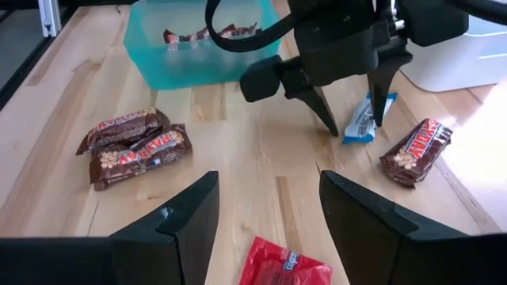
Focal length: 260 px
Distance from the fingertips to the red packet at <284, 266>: 4.6 inches.
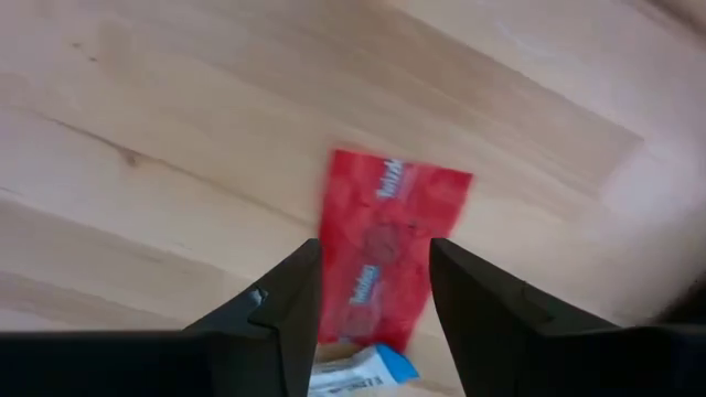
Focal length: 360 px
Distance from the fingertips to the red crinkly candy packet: 2.1 inches.
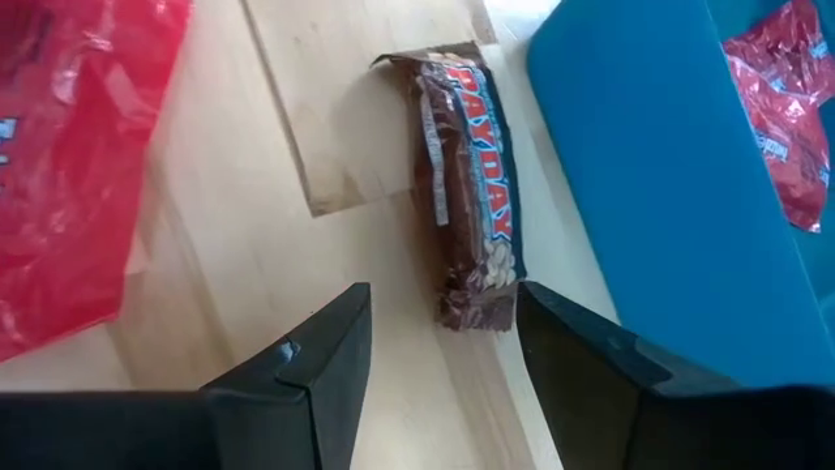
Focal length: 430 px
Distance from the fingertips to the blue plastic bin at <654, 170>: 2.9 inches.
